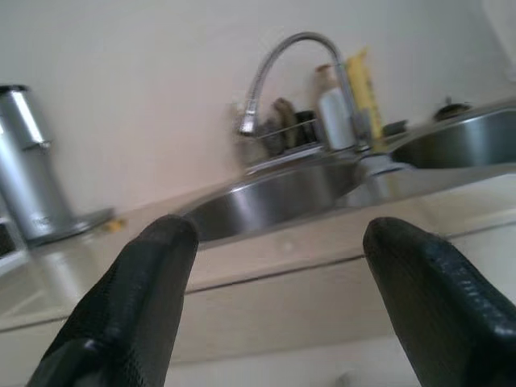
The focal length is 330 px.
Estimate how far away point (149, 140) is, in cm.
86.4
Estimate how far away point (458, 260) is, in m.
0.069
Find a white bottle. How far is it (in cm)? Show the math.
Position in the image: (334, 113)
Edges: (319, 66), (344, 148)
Size in pixels = √((344 - 319)² + (148 - 66)²) = 86 px
Real size ≈ 18.8 cm
Distance from the camera = focal length · real size / size in pixels = 330 · 18.8 / 86 = 72.1 cm
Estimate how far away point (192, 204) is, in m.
0.719
